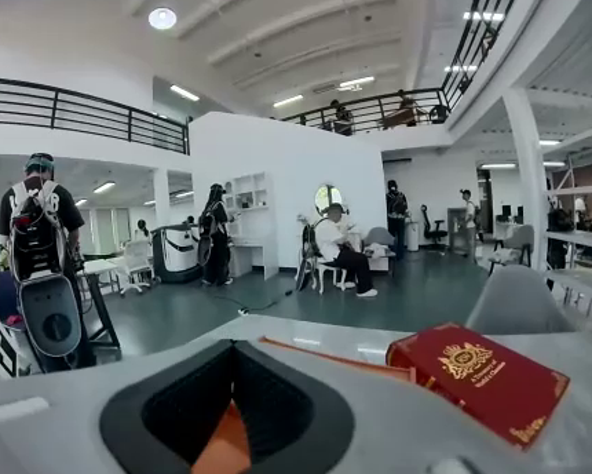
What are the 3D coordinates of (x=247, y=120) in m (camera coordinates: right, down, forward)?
(-0.849, -2.275, 3.654)

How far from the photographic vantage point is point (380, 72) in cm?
605.8

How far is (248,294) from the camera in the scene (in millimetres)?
2770

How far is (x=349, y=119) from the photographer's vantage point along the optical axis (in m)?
5.018

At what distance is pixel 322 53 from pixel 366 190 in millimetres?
5086

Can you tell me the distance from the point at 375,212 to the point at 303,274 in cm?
159.6

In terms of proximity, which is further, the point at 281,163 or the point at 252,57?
the point at 252,57

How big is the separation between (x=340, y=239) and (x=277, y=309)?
1.124 meters

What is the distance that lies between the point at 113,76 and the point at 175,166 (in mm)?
2491

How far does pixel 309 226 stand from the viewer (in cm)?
264.8

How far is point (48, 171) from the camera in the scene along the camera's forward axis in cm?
67.9

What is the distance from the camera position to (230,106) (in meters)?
6.050

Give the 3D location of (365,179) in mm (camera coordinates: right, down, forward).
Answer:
(1130, -897, 3344)

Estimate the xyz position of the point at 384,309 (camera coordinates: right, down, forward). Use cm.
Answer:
(98.8, 76.8, 223.2)

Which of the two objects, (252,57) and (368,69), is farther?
(368,69)

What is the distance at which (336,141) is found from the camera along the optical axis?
3.370 metres

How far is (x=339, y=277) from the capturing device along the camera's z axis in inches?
119.15

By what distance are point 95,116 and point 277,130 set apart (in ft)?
11.398

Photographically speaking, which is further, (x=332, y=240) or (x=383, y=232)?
(x=383, y=232)

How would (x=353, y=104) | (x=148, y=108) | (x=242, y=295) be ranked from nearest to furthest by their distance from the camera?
(x=242, y=295)
(x=148, y=108)
(x=353, y=104)

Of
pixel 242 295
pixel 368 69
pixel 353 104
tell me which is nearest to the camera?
pixel 242 295

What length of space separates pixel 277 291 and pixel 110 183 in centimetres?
463.0

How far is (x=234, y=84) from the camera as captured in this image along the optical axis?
6045 millimetres
